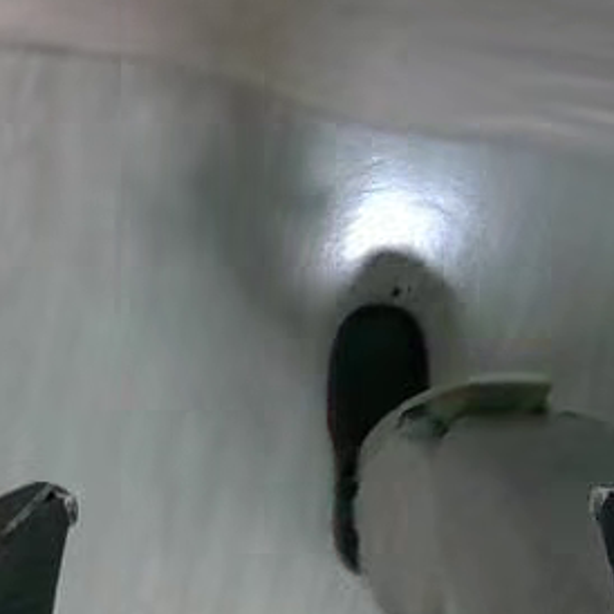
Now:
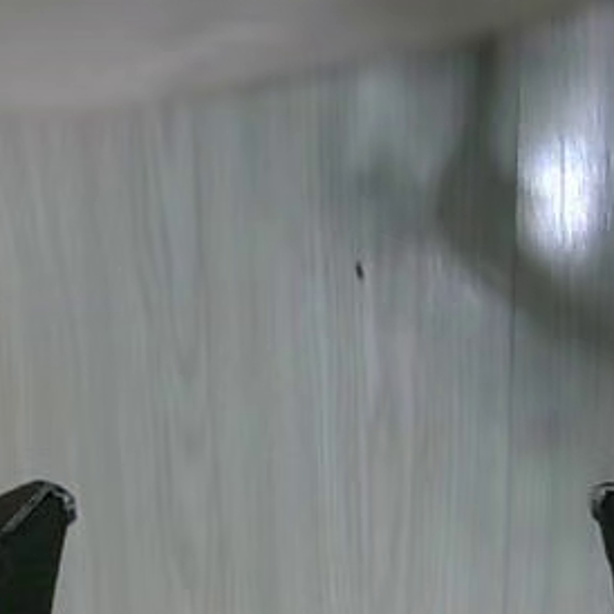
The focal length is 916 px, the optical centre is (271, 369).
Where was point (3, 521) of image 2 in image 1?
on the gripper
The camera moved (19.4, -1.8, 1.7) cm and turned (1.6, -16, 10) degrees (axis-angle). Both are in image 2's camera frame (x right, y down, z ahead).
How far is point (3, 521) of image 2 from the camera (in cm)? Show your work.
Match in image 1: it moves with the camera, so can't triangulate
Depth by eye ≈ 9.3 cm
